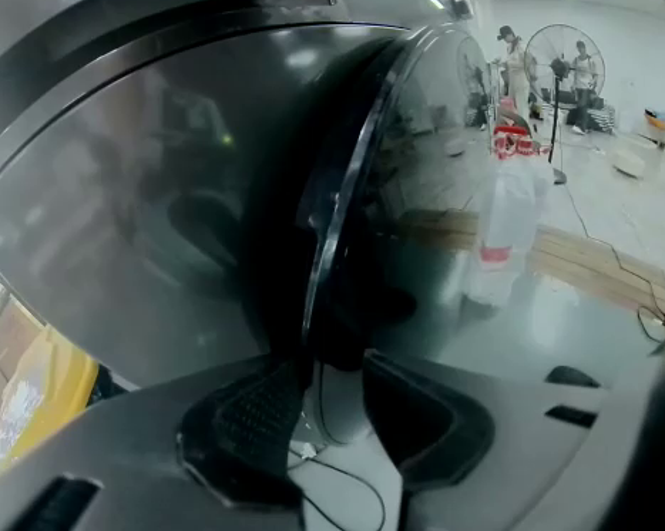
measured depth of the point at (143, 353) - 8.7 centimetres
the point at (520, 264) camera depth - 57.2 centimetres
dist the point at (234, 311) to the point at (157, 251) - 5.5 centimetres
